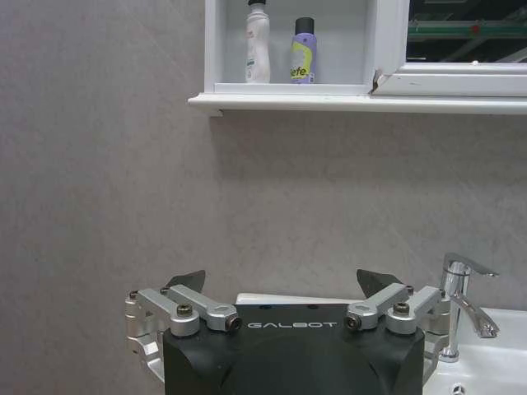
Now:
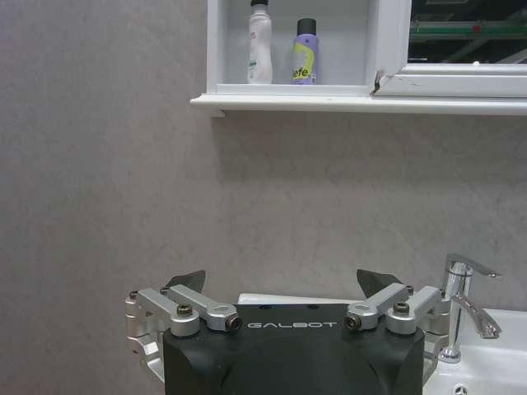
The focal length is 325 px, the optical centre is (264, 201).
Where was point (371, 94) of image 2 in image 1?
[370, 93]
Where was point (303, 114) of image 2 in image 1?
[301, 114]
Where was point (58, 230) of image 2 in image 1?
[56, 230]
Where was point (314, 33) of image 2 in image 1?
[312, 32]
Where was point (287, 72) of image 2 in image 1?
[285, 72]
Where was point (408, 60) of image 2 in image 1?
[407, 59]
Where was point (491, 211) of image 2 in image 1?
[489, 211]
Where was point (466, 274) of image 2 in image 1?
[464, 273]
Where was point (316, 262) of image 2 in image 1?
[315, 261]
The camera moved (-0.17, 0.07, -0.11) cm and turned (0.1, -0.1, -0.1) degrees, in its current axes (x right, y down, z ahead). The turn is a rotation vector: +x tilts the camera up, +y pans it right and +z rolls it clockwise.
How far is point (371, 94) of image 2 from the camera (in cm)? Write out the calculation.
In image 1: (370, 93)
Lens distortion: small
With the camera's turn undone = (370, 93) rotated by (-0.1, 0.1, 0.1) degrees = (371, 94)
Disparity in x = 371 - 371 = 0 px, too small to triangulate
Estimated depth: about 50.4 cm
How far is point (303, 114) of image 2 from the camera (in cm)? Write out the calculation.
In image 1: (301, 114)
Lens distortion: small
With the camera's turn undone = (301, 114) rotated by (-0.1, 0.1, 0.1) degrees = (302, 115)
Disparity in x = 302 - 303 = -1 px, too small to triangulate
Estimated depth: about 61.8 cm
